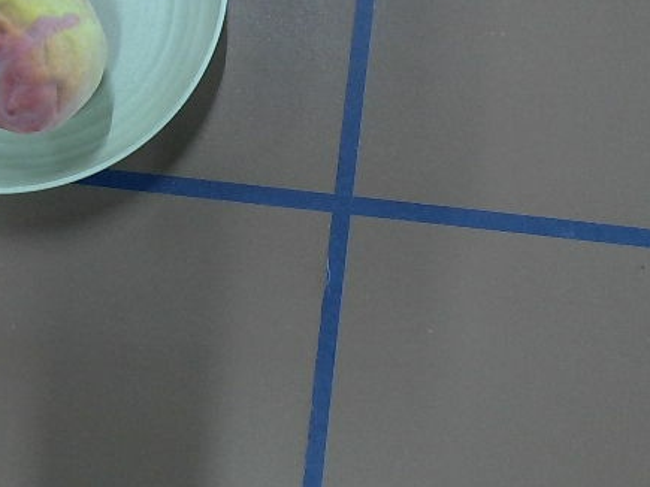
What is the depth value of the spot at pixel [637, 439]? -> 39.4 cm
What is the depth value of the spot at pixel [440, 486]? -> 38.1 cm
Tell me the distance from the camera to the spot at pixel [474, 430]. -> 38.5 cm
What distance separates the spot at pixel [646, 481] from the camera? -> 39.3 cm
